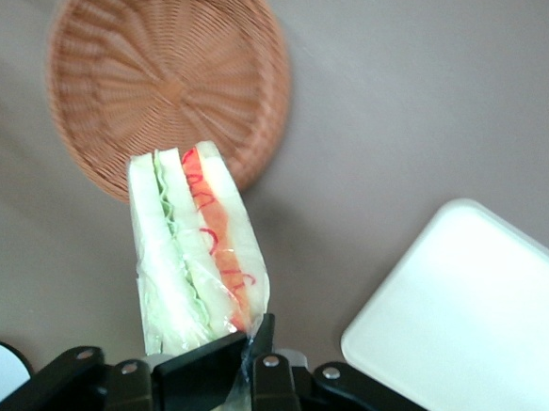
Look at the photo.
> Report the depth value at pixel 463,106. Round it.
Looks like 42 centimetres.
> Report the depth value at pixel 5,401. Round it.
Looks like 9 centimetres.
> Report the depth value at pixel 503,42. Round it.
Looks like 41 centimetres.
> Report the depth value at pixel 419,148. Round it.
Looks like 44 centimetres.
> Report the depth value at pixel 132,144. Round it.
Looks like 48 centimetres.
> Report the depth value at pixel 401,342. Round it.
Looks like 48 centimetres.
